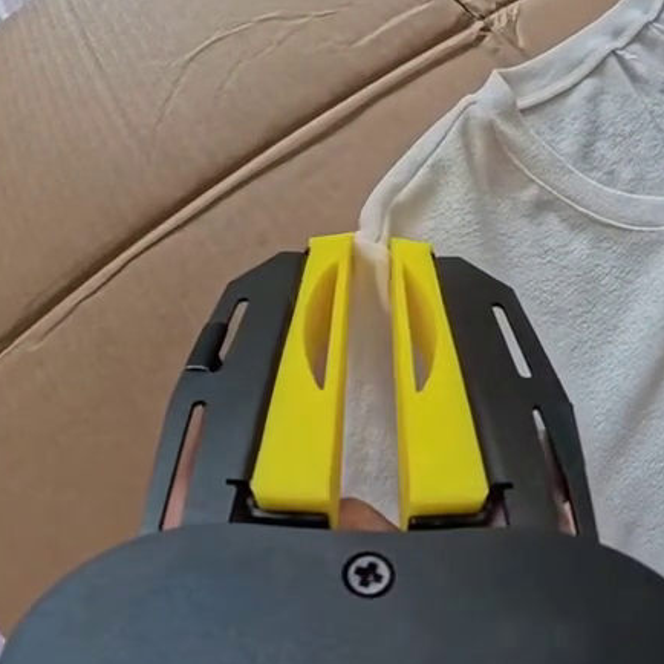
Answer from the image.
Say whether the spot at pixel [57, 115] is located less than 0.7 metres from the camera that shot this. yep
In this picture, how far from the camera is the spot at pixel [631, 308]? 0.244 metres
Tell me the distance from the viewpoint to the spot at pixel [409, 95]. 0.267 metres
what is distance of the spot at pixel [507, 26] to the camera 0.265 metres
what's the real distance the spot at pixel [631, 308] to the spot at pixel [95, 426] 0.366 metres
How far is the spot at pixel [617, 117] from me, looking through this camera? 0.249 metres
how far away is the spot at pixel [95, 426] from the camera in this shot 0.271 metres
Looking at this photo, what's the depth of the spot at pixel [43, 545]? 0.271 metres
